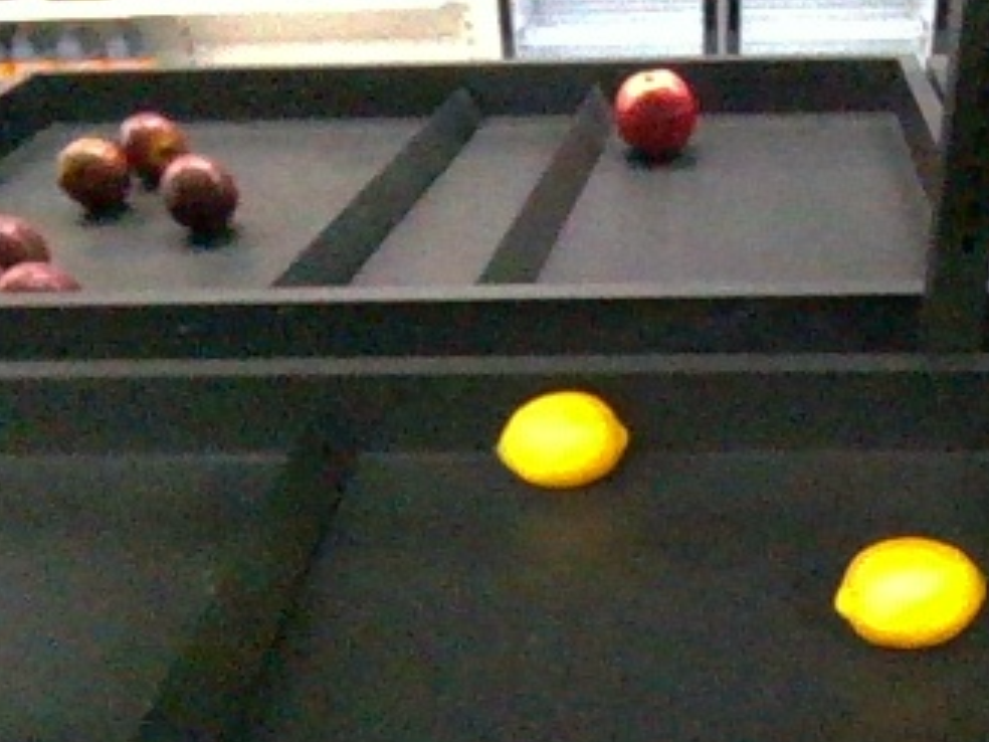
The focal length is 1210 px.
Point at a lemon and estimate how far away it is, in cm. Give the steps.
Position in the image: (909, 592)
Endpoints: (836, 592), (984, 592)
Apparent size = 984 - 836 = 148 px
True size ≈ 8.9 cm
Depth = focal length * true size / apparent size = 1210 * 8.9 / 148 = 72.8 cm
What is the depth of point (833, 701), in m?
0.70
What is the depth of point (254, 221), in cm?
132.0
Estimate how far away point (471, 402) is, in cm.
90.3
